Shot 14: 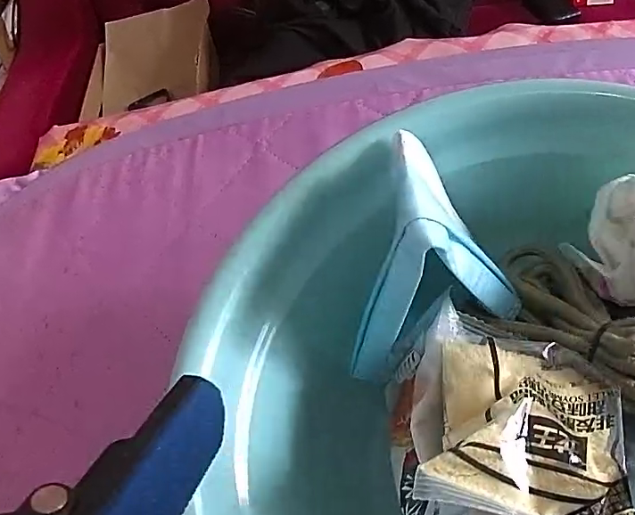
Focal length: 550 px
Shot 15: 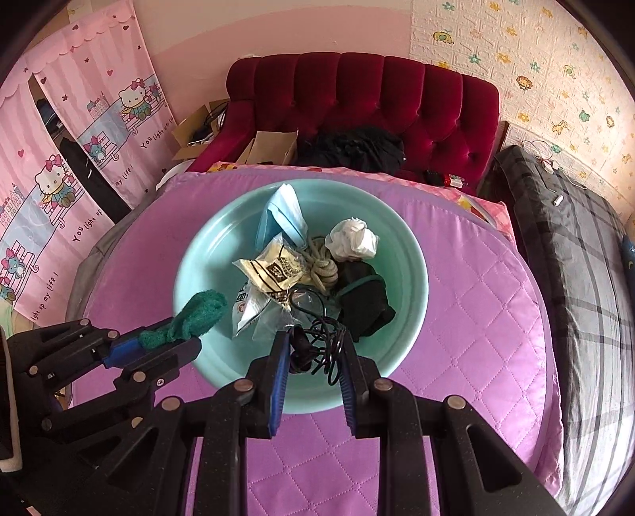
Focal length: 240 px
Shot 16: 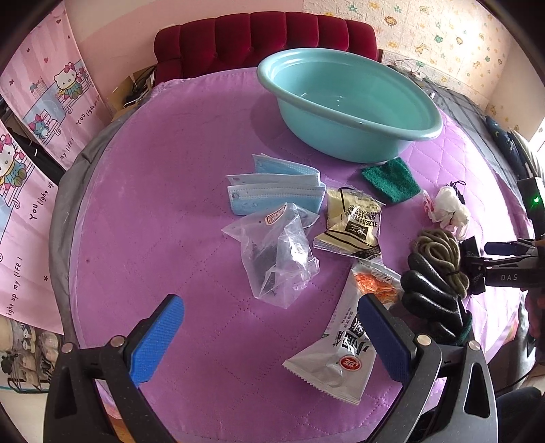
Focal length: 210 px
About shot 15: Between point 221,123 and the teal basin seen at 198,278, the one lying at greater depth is point 221,123.
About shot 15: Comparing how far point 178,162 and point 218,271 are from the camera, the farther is point 178,162.
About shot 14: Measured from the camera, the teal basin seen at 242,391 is 0.183 meters away.
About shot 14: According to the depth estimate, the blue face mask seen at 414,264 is 0.164 meters from the camera.
